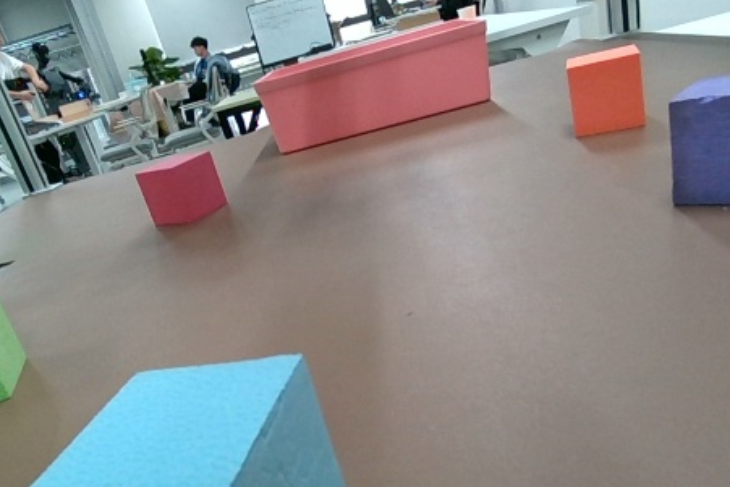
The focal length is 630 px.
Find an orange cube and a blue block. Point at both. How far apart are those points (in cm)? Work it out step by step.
Orange cube: at (607, 96), depth ≈ 55.4 cm
Blue block: at (211, 465), depth ≈ 14.4 cm
Offset across the image ≈ 34.3 cm
Depth offset = 55.4 − 14.4 = 41.0 cm
Total distance = √(offset across the image² + depth offset²) = √(34.3² + 41.0²) = 53.5 cm
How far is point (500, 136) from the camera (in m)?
0.662
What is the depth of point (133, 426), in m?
0.170
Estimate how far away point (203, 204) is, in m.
0.675
